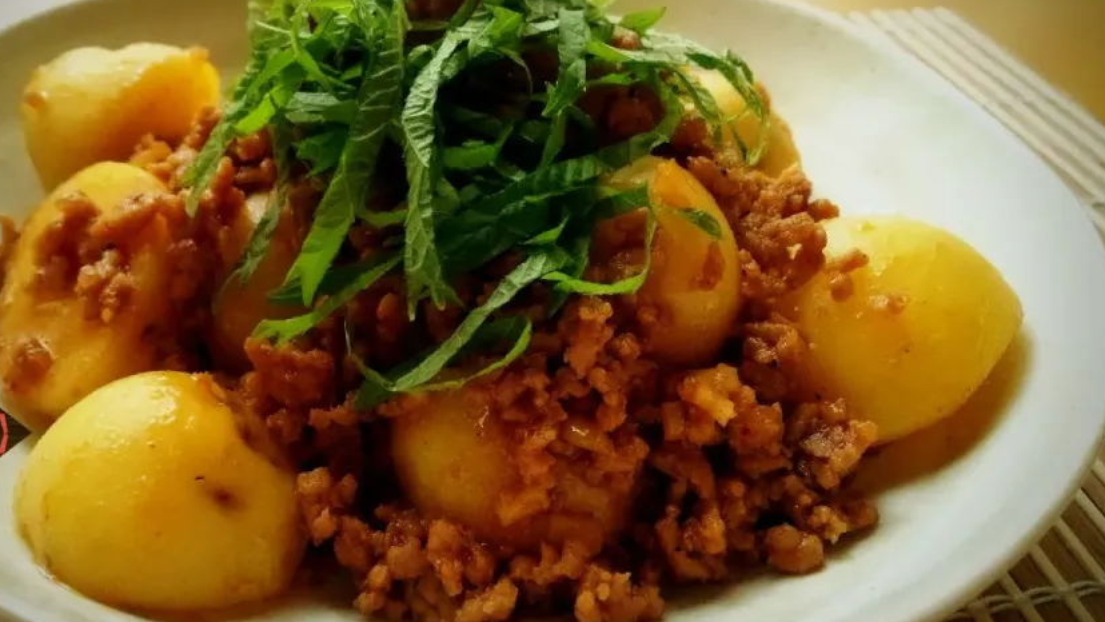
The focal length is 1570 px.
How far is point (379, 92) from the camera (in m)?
0.247
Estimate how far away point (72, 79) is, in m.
0.296
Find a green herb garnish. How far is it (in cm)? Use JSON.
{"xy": [442, 92], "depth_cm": 25.4}
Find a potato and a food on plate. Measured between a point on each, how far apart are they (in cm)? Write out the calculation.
Potato: at (162, 499), depth: about 23.0 cm
Food on plate: at (457, 291), depth: about 24.2 cm
Difference across the image: about 5.3 cm
Depth difference = 24.2 - 23.0 = 1.2 cm
Distance = sqrt(difference across the image^2 + depth difference^2) = sqrt(5.3^2 + 1.2^2) = 5.4 cm
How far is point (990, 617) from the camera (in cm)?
26.1
